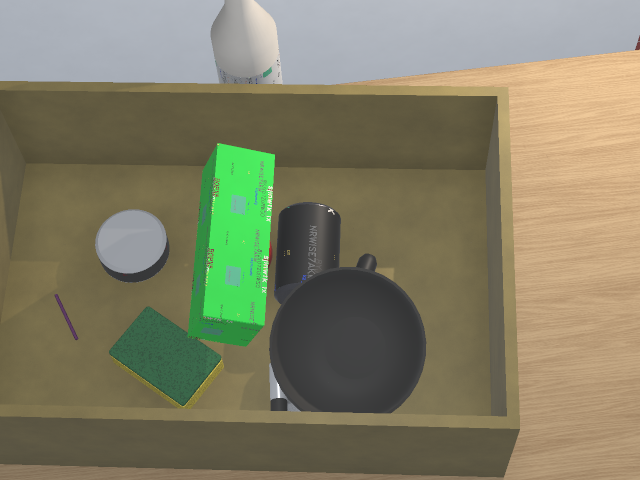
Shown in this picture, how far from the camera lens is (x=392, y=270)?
1519 mm

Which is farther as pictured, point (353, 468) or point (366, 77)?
point (366, 77)

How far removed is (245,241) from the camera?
4.525ft

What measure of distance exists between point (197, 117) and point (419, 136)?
26.3cm

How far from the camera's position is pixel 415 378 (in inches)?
52.18

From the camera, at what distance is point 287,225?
147.7 cm

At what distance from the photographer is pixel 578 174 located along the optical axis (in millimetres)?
1572

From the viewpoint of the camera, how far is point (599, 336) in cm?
147.6

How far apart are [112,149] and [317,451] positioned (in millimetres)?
473

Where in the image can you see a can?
[132,245]

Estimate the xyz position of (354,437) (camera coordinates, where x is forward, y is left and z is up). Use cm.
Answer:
(129.7, -3.5, -20.1)

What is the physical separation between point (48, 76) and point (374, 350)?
0.96m

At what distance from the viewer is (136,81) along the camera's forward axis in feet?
7.01

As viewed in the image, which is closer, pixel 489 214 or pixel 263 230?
pixel 263 230

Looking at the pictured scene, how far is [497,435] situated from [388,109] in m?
0.40

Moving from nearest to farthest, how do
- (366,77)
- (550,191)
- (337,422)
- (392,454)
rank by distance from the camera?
(337,422) → (392,454) → (550,191) → (366,77)

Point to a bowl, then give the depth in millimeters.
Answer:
(347, 343), 1388 millimeters

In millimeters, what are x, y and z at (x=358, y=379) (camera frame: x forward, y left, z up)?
(1381, -42, -151)

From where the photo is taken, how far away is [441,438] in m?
1.29
